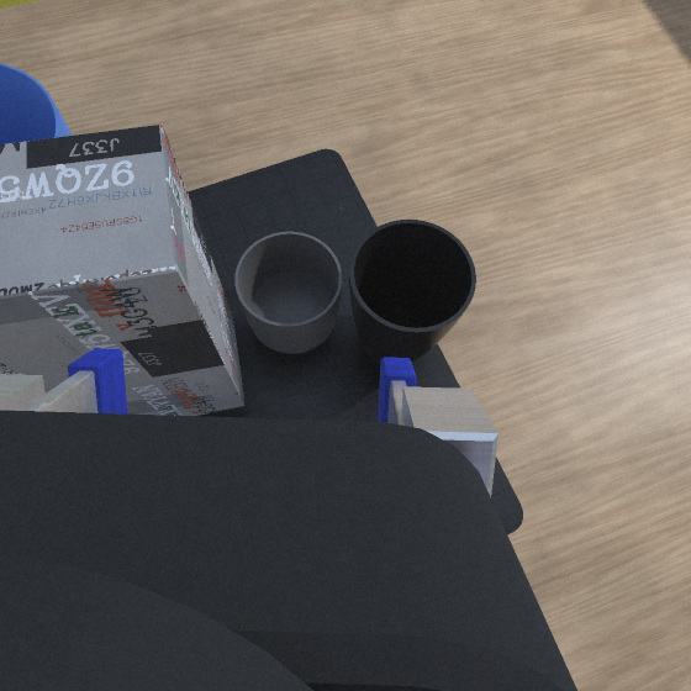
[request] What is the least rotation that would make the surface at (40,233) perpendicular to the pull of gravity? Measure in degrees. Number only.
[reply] 0
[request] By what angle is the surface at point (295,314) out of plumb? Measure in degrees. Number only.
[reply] 90
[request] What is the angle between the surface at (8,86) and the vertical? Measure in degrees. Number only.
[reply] 0
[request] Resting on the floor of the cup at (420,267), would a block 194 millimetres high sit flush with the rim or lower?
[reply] Nope.
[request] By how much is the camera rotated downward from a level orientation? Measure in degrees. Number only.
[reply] 69
